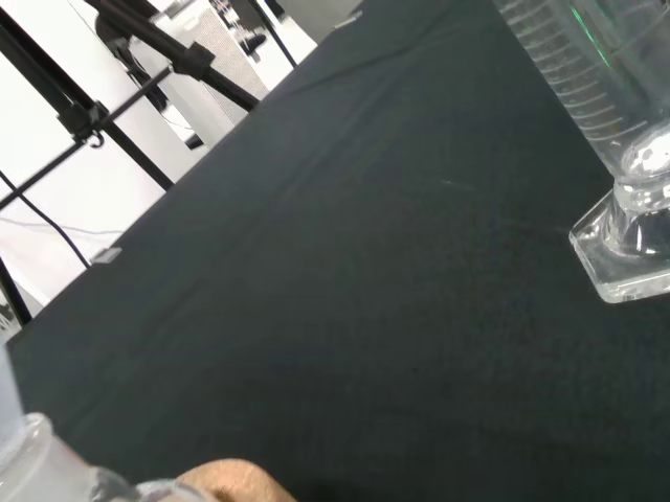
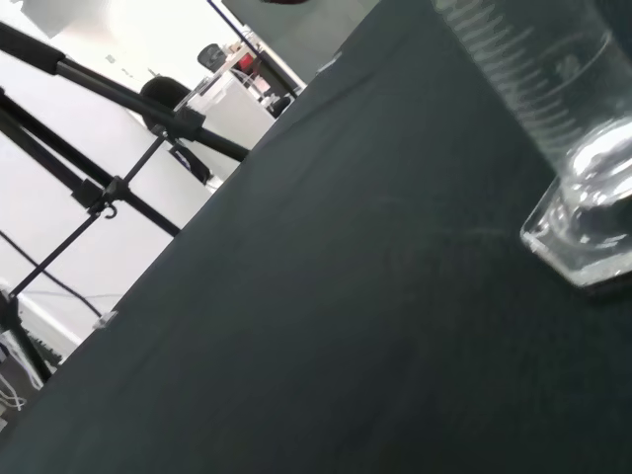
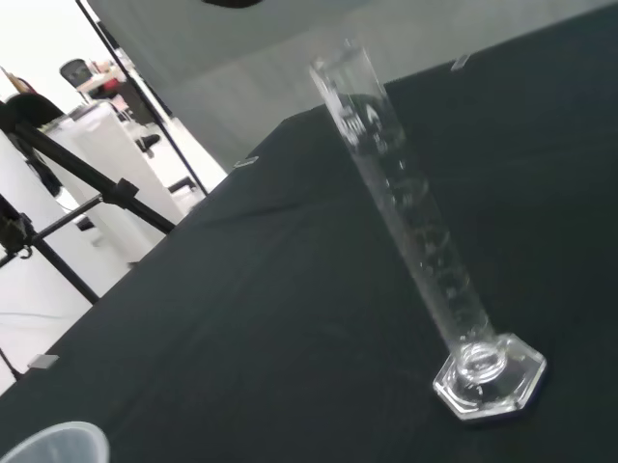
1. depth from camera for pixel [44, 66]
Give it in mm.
About 6496 millimetres
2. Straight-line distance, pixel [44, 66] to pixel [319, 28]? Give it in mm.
About 5812 millimetres
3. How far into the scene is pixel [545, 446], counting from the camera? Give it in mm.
About 292 millimetres
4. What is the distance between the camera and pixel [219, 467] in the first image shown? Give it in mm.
About 206 millimetres
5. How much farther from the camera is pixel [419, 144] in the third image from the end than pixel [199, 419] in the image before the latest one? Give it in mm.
137 millimetres
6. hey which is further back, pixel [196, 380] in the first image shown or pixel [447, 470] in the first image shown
Pixel [196, 380] in the first image shown
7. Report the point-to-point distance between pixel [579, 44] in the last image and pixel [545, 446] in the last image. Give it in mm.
About 548 millimetres
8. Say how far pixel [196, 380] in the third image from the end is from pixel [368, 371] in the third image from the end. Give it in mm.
About 112 millimetres
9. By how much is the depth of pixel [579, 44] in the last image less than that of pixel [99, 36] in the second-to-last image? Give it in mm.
6151 millimetres
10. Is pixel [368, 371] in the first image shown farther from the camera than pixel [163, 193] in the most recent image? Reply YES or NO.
NO
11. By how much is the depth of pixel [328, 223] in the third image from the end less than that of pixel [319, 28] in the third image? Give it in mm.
1251 millimetres
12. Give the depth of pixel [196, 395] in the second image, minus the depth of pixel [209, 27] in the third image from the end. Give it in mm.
-2293 millimetres
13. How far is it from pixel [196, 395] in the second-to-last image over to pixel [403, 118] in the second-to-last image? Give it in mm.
About 202 millimetres
